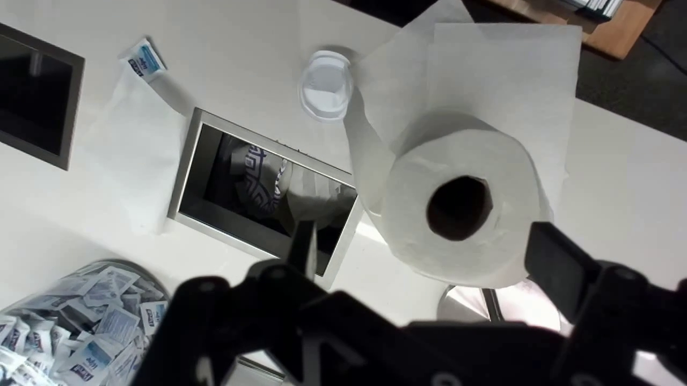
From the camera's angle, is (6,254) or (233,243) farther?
(6,254)

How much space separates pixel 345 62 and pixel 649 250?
0.465 metres

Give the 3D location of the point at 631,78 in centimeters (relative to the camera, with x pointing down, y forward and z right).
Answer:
(-37.5, 126.8, 91.8)

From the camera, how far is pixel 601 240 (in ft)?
1.715

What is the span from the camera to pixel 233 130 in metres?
0.579

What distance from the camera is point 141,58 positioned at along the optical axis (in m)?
0.569

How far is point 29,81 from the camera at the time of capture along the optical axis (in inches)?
24.29

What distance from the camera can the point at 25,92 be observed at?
62.4 centimetres

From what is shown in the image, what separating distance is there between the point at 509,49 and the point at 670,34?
1130 millimetres

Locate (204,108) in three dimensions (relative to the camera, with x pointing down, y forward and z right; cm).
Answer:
(-12.8, 57.8, -20.7)

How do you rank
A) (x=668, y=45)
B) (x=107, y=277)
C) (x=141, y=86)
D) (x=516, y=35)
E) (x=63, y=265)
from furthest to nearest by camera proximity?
(x=668, y=45), (x=63, y=265), (x=107, y=277), (x=141, y=86), (x=516, y=35)

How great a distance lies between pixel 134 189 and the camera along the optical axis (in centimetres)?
60.7

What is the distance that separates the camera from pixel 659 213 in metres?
0.500

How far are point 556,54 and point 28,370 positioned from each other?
0.740 metres

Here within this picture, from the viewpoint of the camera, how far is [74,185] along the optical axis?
651 millimetres

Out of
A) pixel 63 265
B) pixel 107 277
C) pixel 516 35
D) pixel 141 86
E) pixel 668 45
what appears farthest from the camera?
pixel 668 45

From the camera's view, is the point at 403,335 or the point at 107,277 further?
the point at 107,277

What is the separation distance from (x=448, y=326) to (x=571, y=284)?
2.32 inches

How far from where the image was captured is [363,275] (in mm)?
606

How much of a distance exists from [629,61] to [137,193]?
4.754 ft

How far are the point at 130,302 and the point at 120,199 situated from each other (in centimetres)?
16.1

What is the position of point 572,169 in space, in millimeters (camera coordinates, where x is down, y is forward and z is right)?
(-33, 505, 291)

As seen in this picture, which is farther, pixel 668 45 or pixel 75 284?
pixel 668 45
